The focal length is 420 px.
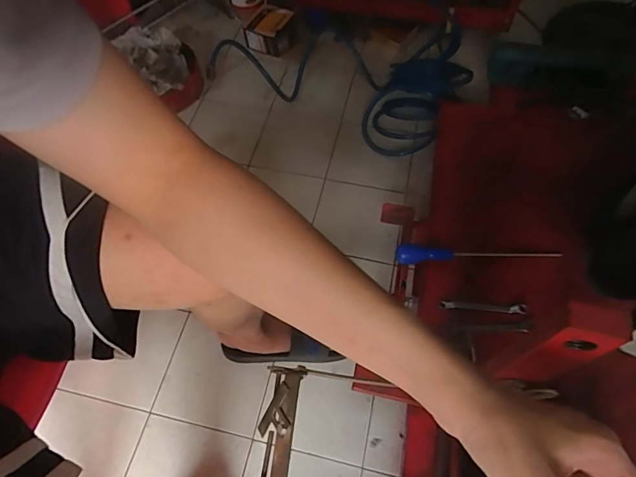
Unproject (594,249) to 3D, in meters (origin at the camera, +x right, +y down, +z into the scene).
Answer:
(0.451, 0.017, 0.676)

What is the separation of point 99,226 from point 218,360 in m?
0.522

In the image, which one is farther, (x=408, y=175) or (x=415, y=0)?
(x=415, y=0)

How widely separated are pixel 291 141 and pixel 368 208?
267 millimetres

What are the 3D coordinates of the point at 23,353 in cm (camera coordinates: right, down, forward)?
(-30.4, 11.9, 42.8)

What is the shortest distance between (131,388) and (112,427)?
0.231 ft

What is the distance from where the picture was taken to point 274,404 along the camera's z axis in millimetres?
510

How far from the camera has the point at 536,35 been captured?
1195mm

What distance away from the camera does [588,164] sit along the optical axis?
0.796 m

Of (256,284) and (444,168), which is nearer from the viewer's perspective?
(256,284)

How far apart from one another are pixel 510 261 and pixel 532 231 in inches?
4.11

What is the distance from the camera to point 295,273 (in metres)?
0.270

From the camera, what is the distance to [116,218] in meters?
0.340

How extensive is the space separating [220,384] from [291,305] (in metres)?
0.583

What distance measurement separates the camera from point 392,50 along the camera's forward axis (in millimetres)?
1193

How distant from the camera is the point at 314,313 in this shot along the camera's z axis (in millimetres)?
273

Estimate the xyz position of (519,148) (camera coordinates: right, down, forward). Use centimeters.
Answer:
(40.4, -18.0, 83.4)

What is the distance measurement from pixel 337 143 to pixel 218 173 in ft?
2.592

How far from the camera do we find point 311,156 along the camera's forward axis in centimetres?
104.0

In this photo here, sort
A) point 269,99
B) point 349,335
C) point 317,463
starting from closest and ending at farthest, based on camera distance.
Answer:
point 349,335 → point 317,463 → point 269,99

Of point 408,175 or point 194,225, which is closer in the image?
point 194,225

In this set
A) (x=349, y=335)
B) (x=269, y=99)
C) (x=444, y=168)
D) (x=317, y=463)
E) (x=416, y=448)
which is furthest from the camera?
(x=269, y=99)

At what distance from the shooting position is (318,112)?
1085mm
